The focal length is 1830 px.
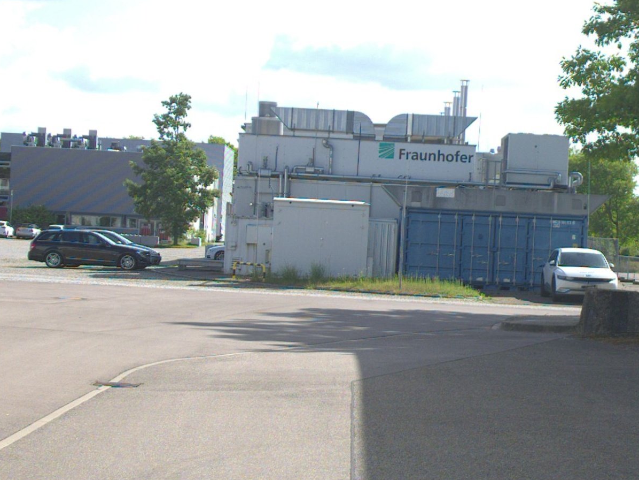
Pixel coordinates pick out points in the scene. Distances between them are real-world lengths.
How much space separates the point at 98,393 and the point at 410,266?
4447 cm

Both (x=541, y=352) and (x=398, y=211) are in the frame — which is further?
(x=398, y=211)

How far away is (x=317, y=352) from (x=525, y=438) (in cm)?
1085

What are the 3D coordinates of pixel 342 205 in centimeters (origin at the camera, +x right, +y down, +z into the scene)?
(74, -111, 5916)

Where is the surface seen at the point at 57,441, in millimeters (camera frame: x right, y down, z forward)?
(-1956, 1495, 13671)

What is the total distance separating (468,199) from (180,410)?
43.9 meters

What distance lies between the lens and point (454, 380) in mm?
19971

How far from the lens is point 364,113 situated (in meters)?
66.3

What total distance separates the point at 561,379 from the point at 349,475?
908 centimetres

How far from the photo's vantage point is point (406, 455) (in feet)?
42.8

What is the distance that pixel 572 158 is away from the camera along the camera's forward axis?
215 feet

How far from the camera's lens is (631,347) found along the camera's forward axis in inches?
1090

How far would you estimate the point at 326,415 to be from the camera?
1590 cm

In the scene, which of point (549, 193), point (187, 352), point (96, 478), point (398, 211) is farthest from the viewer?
point (398, 211)

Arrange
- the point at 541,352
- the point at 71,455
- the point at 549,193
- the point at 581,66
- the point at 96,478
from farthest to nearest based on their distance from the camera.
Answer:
the point at 549,193 > the point at 581,66 > the point at 541,352 > the point at 71,455 > the point at 96,478

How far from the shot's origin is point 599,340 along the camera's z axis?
2883cm

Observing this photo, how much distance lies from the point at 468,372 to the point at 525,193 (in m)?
38.9

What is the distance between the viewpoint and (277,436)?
46.9ft

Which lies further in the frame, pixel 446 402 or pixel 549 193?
pixel 549 193

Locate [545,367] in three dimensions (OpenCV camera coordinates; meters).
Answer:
(2.74, 1.53, 22.14)

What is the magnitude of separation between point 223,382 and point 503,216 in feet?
134

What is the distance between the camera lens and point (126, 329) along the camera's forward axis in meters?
27.4

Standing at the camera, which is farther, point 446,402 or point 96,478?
point 446,402
